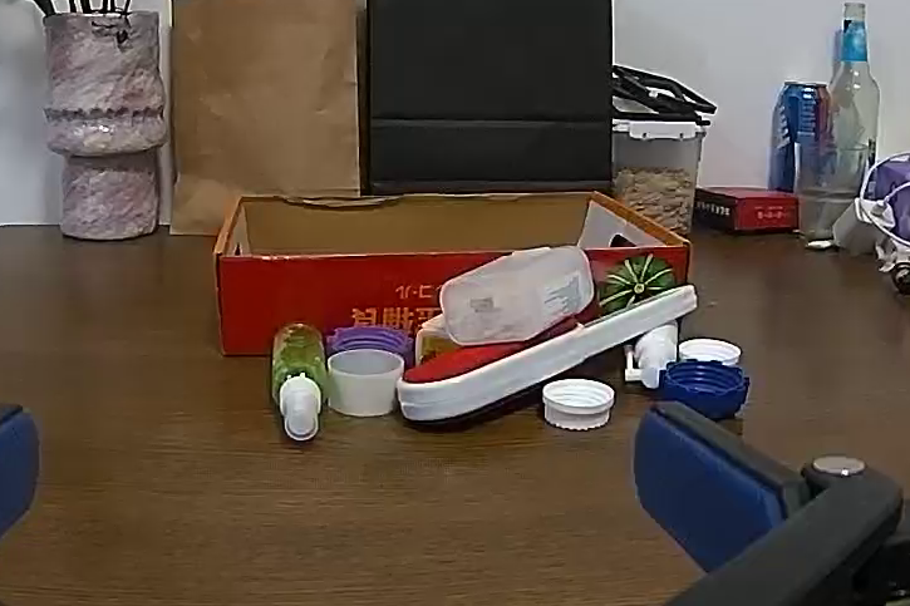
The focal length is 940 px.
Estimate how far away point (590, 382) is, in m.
0.518
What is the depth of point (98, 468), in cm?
45.1
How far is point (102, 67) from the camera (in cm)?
92.6
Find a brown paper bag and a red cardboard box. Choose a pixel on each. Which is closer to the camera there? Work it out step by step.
Brown paper bag: at (264, 65), depth ≈ 98.8 cm
Red cardboard box: at (326, 264), depth ≈ 60.7 cm
Compare the depths: 60.7 < 98.8
Closer: red cardboard box
